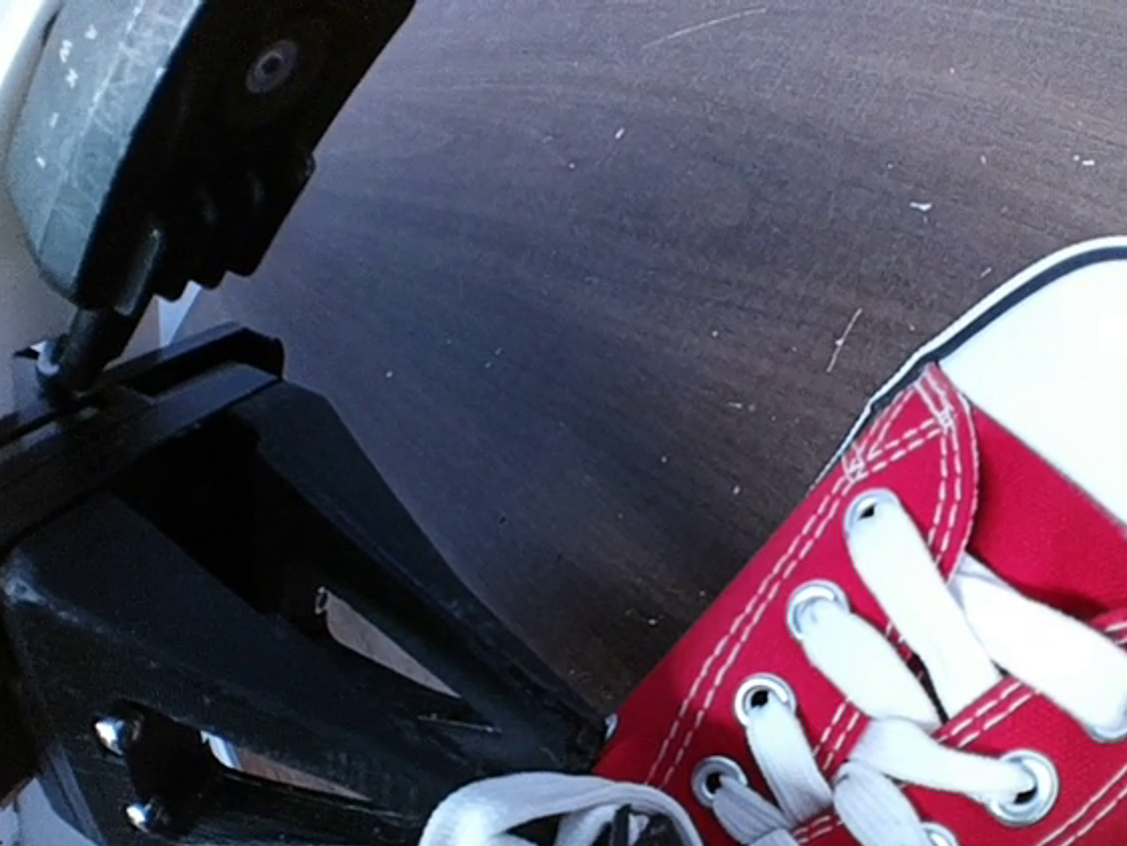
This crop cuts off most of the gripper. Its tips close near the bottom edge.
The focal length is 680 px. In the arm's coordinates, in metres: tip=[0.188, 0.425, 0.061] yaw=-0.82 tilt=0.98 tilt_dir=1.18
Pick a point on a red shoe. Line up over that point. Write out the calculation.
Red shoe: pixel (955, 712)
Spot straight below the gripper: (630, 843)
Offset right in the image ≈ 0.048 m
Offset up in the image ≈ 0.016 m
Image right, in the arm's axes = (cos(yaw), sin(yaw)) = (cos(-0.82), sin(-0.82)) = (0.682, -0.731)
Image up, in the arm's axes = (-sin(yaw), cos(yaw)) = (0.731, 0.682)
Move = offset right × image right + offset up × image up = 0.048 × (0.682, -0.731) + 0.016 × (0.731, 0.682) = (0.044, -0.024) m
New position = tip + move = (0.188, 0.425) + (0.044, -0.024) = (0.232, 0.401) m
Distance to move = √(0.044² + (-0.024)²) = 0.050 m
Already lined up (within 0.02 m)? 0.050 ≥ 0.02, so no
